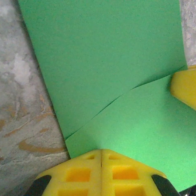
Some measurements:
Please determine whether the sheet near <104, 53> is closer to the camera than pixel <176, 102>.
Yes
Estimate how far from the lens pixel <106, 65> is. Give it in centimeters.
7.6 centimeters
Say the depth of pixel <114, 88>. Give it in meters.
0.084 meters
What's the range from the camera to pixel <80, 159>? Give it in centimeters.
7.7 centimeters
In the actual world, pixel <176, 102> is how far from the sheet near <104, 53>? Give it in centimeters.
6.5 centimeters
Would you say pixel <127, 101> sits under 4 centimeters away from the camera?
No
